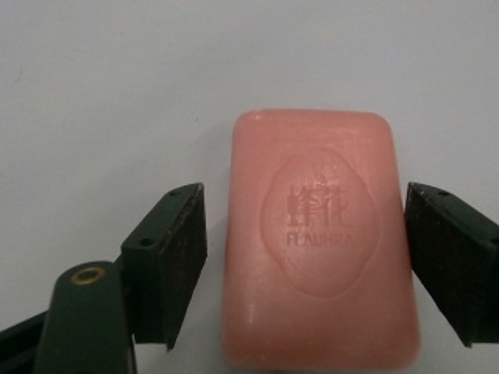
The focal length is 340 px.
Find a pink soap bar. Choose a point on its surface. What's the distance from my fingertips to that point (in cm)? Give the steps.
Where the fingertips would meet: pixel (298, 209), depth ≈ 11.4 cm
Pink soap bar: pixel (322, 312), depth ≈ 7.4 cm
Forward = object depth - fingertip depth = 7.4 - 11.4 = -4.0 cm
Right of the fingertips ≈ 0.2 cm
Down from the fingertips ≈ 2.0 cm
Distance = sqrt(forward^2 + right^2 + down^2) = sqrt((-4.0)^2 + 0.2^2 + 2.0^2) = 4.5 cm
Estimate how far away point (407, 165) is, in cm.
13.4
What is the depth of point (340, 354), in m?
0.072
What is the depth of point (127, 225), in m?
0.122
